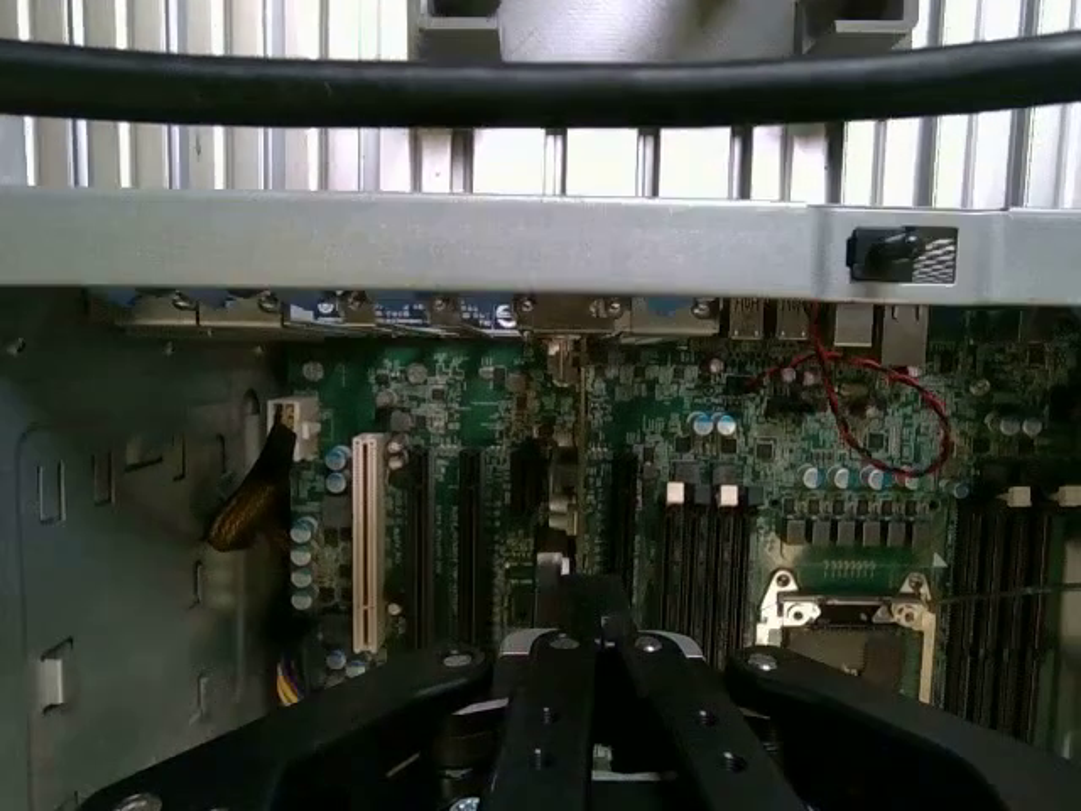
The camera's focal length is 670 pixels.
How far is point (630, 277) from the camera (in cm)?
11.3
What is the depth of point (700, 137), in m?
0.280
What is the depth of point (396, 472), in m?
0.267
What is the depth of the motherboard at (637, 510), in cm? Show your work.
Actual span ≈ 31.7 cm
Endpoints: (293, 499), (1064, 525)
Apparent span = √((1064 - 293)² + (525 - 499)²) = 771 px
Depth = focal length · actual span / apparent span = 670 · 31.7 / 771 = 27.5 cm
